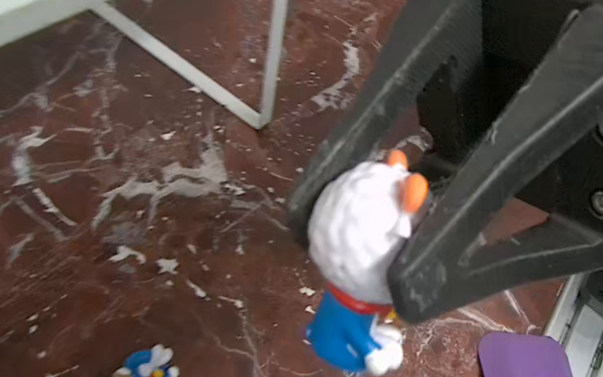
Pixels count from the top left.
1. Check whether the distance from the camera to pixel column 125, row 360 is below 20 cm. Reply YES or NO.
NO
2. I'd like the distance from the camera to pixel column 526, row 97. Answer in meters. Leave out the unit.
0.108
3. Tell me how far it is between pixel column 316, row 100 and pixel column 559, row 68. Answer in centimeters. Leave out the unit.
35.6
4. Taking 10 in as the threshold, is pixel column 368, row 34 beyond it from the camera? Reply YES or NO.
YES
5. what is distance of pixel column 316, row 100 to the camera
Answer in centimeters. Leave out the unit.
45.8
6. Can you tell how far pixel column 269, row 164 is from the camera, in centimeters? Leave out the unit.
41.4
